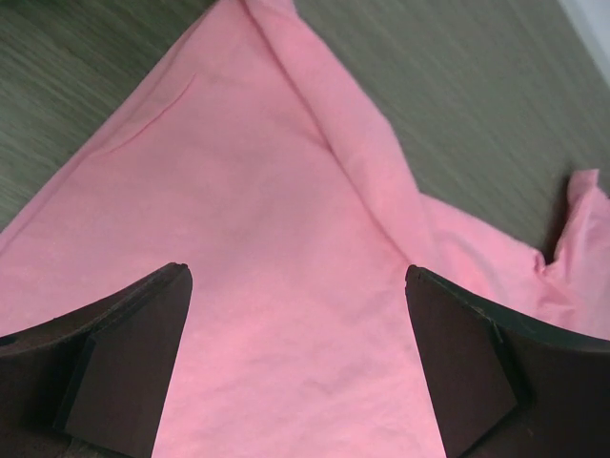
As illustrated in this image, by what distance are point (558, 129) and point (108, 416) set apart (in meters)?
0.400

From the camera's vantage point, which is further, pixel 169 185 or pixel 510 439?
pixel 169 185

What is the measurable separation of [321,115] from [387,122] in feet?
0.168

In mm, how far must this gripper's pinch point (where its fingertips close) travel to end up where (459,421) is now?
74

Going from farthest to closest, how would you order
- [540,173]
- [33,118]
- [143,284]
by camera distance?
[540,173] > [33,118] > [143,284]

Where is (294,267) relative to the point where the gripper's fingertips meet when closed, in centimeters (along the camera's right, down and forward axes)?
(-0.5, 0.6, 10.2)

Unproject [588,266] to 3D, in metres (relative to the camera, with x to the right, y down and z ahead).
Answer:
(0.289, 0.036, 0.379)

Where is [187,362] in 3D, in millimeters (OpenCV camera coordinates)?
(-73, 81, 230)

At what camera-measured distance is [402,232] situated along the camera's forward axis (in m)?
0.281

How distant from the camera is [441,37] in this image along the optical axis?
0.907ft

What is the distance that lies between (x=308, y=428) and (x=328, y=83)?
242 millimetres

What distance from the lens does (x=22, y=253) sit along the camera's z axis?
0.622ft

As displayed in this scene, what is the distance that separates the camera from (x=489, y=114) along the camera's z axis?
30.4 cm

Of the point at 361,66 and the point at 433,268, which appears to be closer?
the point at 361,66

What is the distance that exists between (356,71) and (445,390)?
0.690 ft

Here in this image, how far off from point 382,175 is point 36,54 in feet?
0.693

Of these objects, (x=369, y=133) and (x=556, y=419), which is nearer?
(x=556, y=419)

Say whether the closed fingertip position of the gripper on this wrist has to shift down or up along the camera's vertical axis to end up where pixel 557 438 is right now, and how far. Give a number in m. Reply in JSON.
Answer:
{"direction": "down", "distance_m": 0.019}

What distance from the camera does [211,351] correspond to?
23.5 centimetres

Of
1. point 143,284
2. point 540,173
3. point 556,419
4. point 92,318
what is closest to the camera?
point 556,419

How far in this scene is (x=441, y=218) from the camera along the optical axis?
0.296 m

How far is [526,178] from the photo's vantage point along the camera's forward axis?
0.331 meters

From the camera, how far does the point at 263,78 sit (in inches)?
8.96

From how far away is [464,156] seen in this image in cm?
29.9

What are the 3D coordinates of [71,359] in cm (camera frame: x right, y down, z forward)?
(-4.6, 2.5, 7.3)

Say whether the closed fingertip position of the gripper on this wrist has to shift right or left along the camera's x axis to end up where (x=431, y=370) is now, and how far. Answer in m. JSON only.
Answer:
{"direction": "right", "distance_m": 0.045}

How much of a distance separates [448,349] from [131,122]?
189mm
